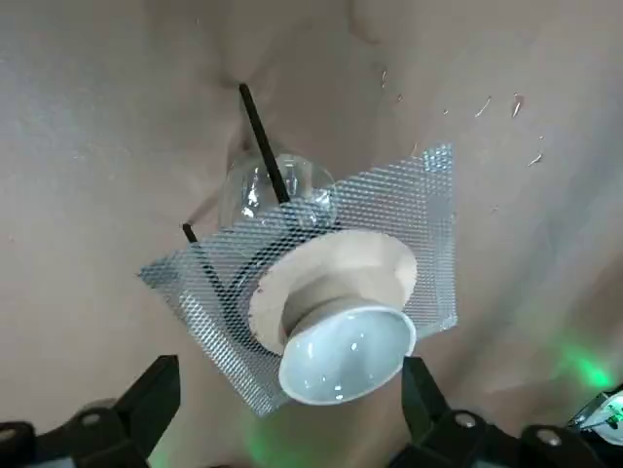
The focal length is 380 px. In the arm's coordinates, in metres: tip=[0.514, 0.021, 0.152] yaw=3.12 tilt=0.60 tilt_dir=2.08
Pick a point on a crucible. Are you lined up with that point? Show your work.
Crucible: at (341, 356)
Spot straight below the gripper: (290, 355)
Offset right in the picture: about 0.023 m
Offset up in the picture: about -0.012 m
Picture right, in the arm's axes = (cos(yaw), sin(yaw)) = (cos(3.12), sin(3.12)) = (-1.000, 0.022)
Picture up, in the arm's axes = (-sin(yaw), cos(yaw)) = (-0.022, -1.000)
Move = offset right * picture right + offset up * picture up = 0.023 * (-1.000, 0.022) + (-0.012) * (-0.022, -1.000) = (-0.023, 0.013) m
Target = tip + move = (0.514, 0.021) + (-0.023, 0.013) = (0.491, 0.034) m
Distance to move = sqrt((-0.023)^2 + 0.013^2) = 0.026 m
Lined up (within 0.02 m)? 0.026 >= 0.02, so no
